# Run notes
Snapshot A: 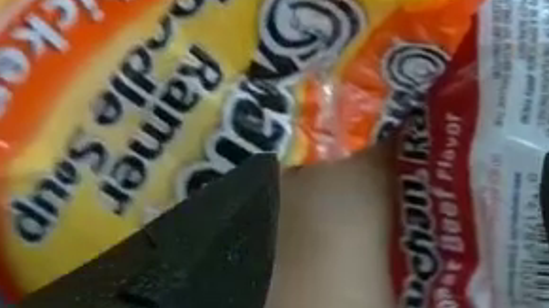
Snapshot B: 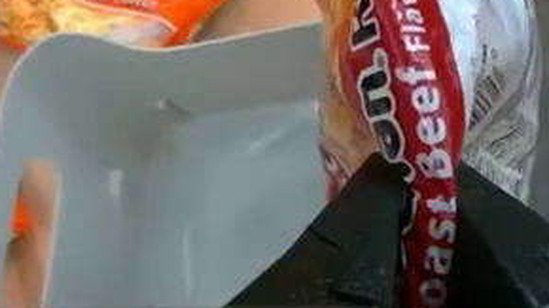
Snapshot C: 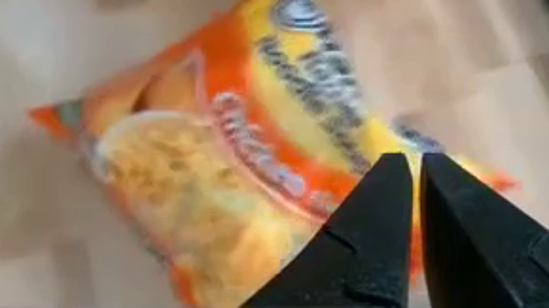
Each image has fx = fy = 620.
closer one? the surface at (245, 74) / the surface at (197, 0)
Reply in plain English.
I'd say the surface at (245, 74).
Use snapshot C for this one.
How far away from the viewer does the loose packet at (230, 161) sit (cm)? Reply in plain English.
Roughly 22.5 centimetres.
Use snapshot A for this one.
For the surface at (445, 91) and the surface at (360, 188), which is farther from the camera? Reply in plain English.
My answer is the surface at (360, 188).
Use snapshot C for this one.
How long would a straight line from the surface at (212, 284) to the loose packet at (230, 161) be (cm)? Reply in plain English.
4.2 centimetres
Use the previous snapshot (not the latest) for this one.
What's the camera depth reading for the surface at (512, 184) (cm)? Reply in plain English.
11.4 centimetres from the camera.
